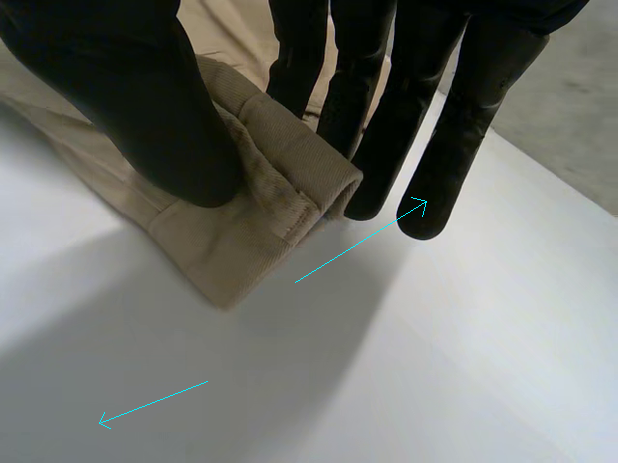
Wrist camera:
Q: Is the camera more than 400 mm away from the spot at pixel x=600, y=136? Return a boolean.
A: True
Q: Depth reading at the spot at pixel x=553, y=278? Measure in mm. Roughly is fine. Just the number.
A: 256
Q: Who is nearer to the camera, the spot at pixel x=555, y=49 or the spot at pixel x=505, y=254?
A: spot at pixel x=505, y=254
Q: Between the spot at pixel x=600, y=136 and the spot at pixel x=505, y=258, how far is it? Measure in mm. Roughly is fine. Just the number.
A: 443
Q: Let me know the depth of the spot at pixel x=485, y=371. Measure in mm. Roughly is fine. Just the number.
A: 173
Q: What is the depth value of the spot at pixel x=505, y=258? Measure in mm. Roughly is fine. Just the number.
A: 244
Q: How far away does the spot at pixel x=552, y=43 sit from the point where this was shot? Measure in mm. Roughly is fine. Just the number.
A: 526
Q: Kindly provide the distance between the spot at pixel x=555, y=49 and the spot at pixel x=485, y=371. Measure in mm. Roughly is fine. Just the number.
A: 545
